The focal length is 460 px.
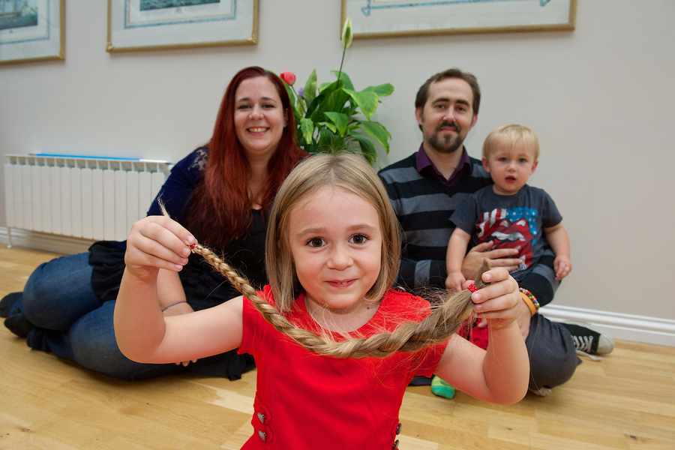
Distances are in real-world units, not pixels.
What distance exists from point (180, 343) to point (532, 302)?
1129 millimetres

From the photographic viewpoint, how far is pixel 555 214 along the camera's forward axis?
158cm

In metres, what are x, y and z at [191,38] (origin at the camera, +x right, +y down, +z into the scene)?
(-0.82, -1.05, 2.58)

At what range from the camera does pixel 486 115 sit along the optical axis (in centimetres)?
207

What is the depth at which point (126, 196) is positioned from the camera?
107 inches

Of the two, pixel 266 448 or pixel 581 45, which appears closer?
pixel 266 448

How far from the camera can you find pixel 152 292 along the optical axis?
2.06 ft

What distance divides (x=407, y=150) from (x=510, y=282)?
1.70m

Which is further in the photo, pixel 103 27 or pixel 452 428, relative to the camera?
pixel 103 27

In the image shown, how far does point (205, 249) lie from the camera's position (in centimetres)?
60

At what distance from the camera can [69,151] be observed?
3.11m

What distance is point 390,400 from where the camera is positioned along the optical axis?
2.40 feet

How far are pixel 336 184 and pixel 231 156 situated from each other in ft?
2.89

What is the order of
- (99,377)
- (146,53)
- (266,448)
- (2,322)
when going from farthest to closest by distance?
1. (146,53)
2. (2,322)
3. (99,377)
4. (266,448)

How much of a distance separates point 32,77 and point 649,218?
373 centimetres

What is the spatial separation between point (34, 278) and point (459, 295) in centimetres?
163

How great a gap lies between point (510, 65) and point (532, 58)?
0.30 ft

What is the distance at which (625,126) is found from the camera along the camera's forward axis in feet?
6.29

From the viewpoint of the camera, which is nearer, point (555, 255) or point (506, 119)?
point (555, 255)

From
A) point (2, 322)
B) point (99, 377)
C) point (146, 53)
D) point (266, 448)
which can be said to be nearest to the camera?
point (266, 448)

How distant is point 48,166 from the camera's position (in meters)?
2.96

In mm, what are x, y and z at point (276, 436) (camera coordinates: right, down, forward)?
(-98, 337, 733)

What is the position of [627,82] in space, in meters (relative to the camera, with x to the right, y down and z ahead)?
(1.20, -0.59, 1.90)
